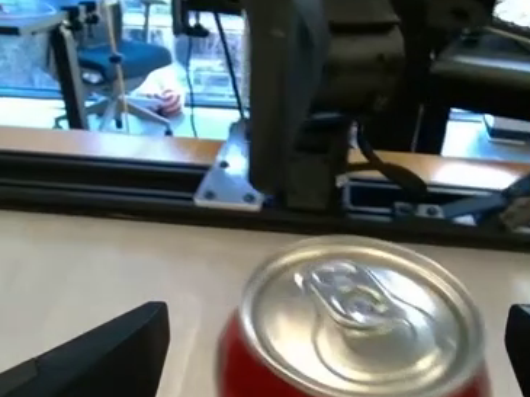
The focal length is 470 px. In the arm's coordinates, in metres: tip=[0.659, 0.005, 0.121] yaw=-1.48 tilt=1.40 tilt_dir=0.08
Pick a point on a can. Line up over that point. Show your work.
Can: pixel (355, 394)
Going straight down, the gripper lands at: (323, 328)
Error right in the image ≈ 0.004 m
Error up in the image ≈ -0.023 m
Image right, in the arm's axes = (cos(yaw), sin(yaw)) = (cos(-1.48), sin(-1.48)) = (0.091, -0.996)
Image up, in the arm's axes = (-sin(yaw), cos(yaw)) = (0.996, 0.091)
Move = error right × image right + error up × image up = 0.004 × (0.091, -0.996) + (-0.023) × (0.996, 0.091) = (-0.023, -0.006) m
Goal = tip + move = (0.659, 0.005) + (-0.023, -0.006) = (0.636, -0.001) m
Distance to move = √((-0.023)² + (-0.006)²) = 0.024 m
Lined up before the move (within 0.02 m)? 0.024 ≥ 0.02, so no
